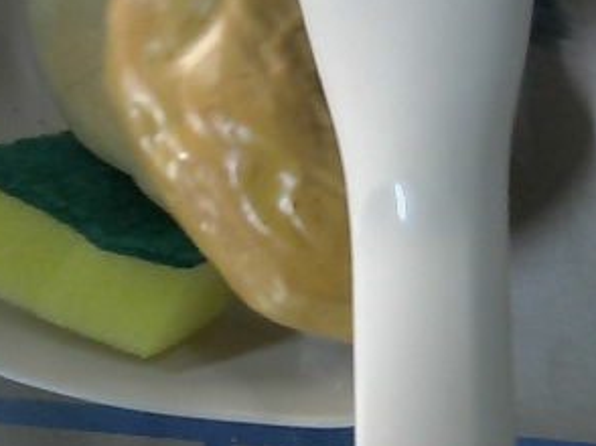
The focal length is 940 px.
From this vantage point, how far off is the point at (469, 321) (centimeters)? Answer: ~12.7cm
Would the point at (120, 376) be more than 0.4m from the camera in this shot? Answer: nope
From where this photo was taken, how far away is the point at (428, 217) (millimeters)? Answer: ~129mm
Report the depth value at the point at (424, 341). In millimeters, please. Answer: ~127mm
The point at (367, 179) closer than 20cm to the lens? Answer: yep
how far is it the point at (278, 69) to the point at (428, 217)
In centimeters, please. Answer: ~5.8cm
